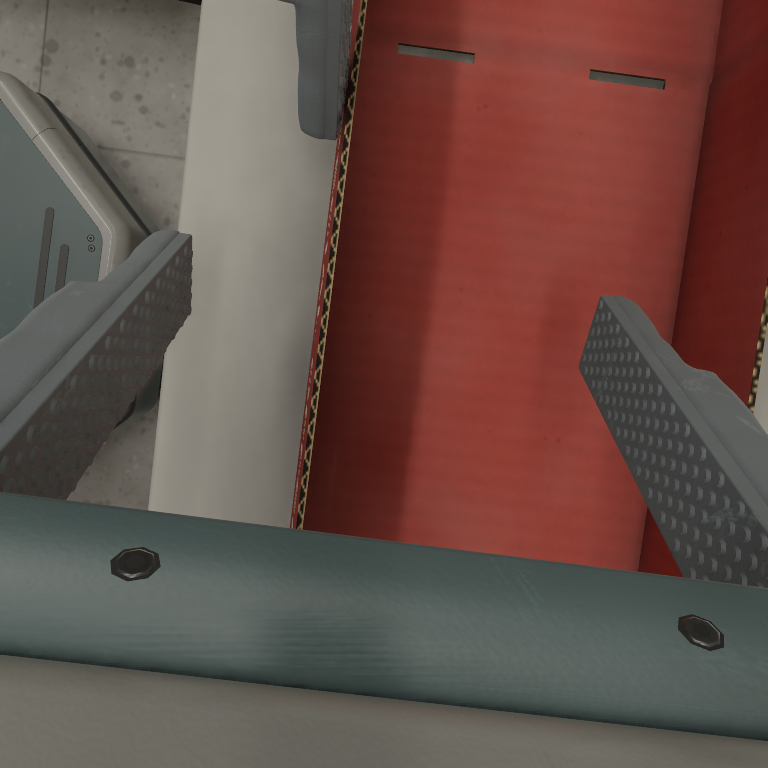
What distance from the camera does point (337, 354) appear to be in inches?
10.37

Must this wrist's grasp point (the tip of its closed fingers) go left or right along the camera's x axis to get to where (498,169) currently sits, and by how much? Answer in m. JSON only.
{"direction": "right", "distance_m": 0.039}

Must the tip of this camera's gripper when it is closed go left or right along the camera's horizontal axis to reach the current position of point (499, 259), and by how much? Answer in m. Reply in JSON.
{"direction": "right", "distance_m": 0.040}

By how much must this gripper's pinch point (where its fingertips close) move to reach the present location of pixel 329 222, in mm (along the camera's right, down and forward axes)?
(-20, -29, 23)

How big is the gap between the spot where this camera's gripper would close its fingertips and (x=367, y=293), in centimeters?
5.7

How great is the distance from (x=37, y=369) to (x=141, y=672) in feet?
0.248

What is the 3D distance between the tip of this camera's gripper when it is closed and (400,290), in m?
0.057

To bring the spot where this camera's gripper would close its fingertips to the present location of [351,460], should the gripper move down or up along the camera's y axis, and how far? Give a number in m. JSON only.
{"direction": "down", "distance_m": 0.052}

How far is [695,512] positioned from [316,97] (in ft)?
0.453

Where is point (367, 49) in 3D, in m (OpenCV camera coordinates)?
(-0.006, -0.121, 0.258)

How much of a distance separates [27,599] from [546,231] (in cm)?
23.0

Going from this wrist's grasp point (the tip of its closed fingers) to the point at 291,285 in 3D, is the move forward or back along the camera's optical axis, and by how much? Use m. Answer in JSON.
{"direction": "forward", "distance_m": 0.057}

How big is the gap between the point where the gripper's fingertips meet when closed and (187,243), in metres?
0.059

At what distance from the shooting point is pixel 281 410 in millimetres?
266

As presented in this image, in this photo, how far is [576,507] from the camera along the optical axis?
0.878 feet

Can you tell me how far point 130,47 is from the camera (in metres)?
1.077

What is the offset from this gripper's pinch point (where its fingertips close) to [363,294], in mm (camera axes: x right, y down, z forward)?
(-10, -9, 55)

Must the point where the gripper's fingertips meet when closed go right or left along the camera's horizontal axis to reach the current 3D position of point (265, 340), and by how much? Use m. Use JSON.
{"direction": "left", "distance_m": 0.047}

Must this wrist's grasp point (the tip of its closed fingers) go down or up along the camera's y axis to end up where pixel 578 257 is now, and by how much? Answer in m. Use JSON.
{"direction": "up", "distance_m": 0.023}

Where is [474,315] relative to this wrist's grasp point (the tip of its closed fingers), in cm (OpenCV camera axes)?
(3.1, -0.2, 5.6)
